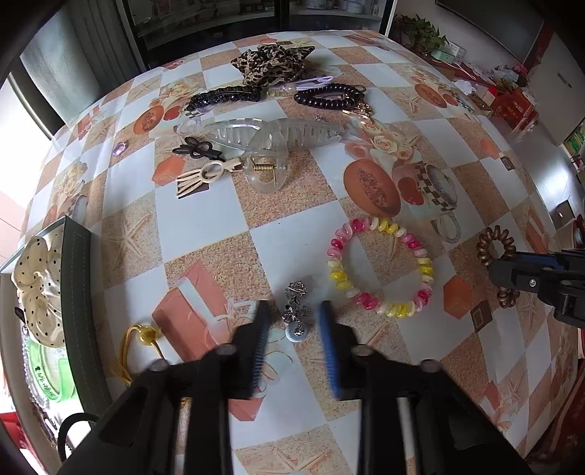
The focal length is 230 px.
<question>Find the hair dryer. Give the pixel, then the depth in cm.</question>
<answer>not visible</answer>
<question>How far is the spot at pixel (478,224) from where the picture was taken (cm)?</question>
<answer>15.1 centimetres</answer>
